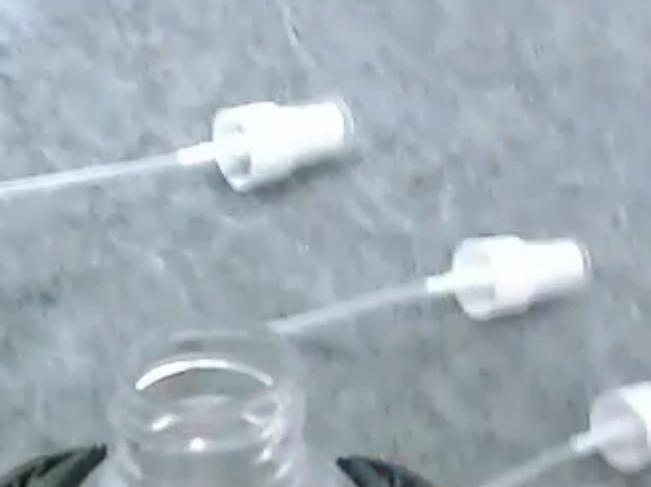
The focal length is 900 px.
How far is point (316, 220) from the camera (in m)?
0.28
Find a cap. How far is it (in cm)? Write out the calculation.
Position in the image: (268, 140)
Edges: (277, 104), (290, 175)
Size in pixels = sqrt((290 - 277)^2 + (175 - 104)^2) = 72 px
Actual size: about 2.4 cm
Depth = focal length * actual size / size in pixels = 900 * 2.4 / 72 = 30.0 cm
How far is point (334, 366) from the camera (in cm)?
26.7
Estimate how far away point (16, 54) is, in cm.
27.5
